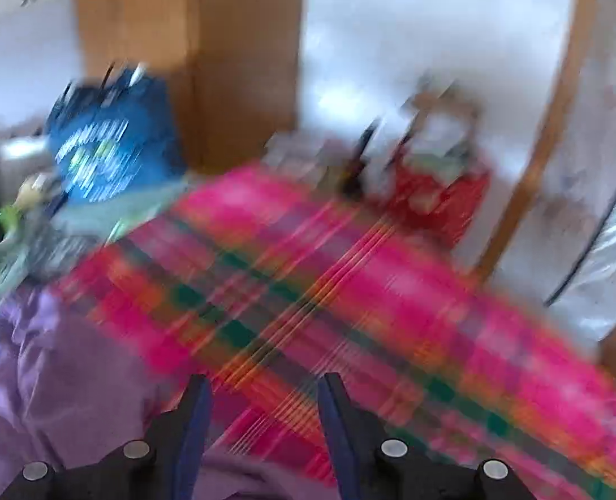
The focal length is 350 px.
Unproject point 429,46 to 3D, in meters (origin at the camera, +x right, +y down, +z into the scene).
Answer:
(0.425, -0.696, 0.981)

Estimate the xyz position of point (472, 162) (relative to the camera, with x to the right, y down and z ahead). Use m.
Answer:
(0.502, -0.276, 0.956)

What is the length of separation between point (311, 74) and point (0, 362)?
1410 mm

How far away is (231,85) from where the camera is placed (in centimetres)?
108.8

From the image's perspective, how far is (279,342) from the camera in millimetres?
313

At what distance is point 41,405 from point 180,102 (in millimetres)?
961

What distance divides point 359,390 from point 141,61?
1.191 meters

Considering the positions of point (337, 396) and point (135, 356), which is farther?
point (135, 356)

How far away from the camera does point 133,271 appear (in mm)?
343

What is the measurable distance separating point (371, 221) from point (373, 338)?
0.592 ft

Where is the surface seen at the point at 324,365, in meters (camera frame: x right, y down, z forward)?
(0.017, 0.104, 0.303)

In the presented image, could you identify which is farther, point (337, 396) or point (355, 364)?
point (355, 364)

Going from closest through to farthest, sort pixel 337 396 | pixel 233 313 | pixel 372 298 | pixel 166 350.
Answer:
pixel 337 396, pixel 166 350, pixel 233 313, pixel 372 298

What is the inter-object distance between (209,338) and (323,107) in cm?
128.2

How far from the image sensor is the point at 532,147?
37.64 inches

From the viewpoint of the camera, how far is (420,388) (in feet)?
0.983

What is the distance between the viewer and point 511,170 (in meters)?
1.046

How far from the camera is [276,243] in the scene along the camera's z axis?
0.404m

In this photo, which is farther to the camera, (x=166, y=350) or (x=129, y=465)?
(x=166, y=350)

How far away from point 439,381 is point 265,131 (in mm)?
1290

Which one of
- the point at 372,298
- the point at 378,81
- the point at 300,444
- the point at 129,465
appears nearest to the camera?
the point at 129,465

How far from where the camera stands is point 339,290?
368 millimetres

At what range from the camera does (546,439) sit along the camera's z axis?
0.890 ft
